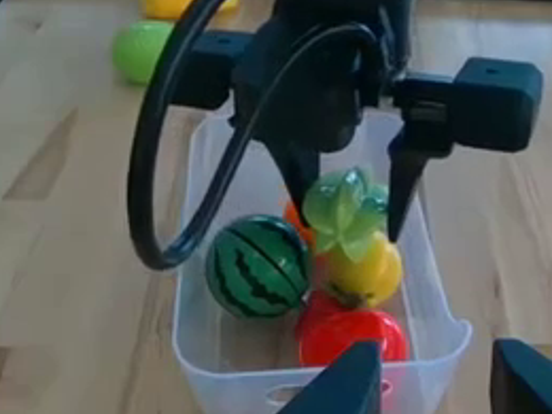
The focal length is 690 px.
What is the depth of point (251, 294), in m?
0.387
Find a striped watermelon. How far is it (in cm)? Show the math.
Pixel: (255, 255)
Edges: (207, 266), (308, 266)
Size in pixels = 308 − 207 = 101 px
Real size ≈ 5.8 cm
Distance from the camera = focal length × real size ÷ size in pixels = 690 × 5.8 ÷ 101 = 39.6 cm
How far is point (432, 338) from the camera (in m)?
0.406
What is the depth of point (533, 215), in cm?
50.3
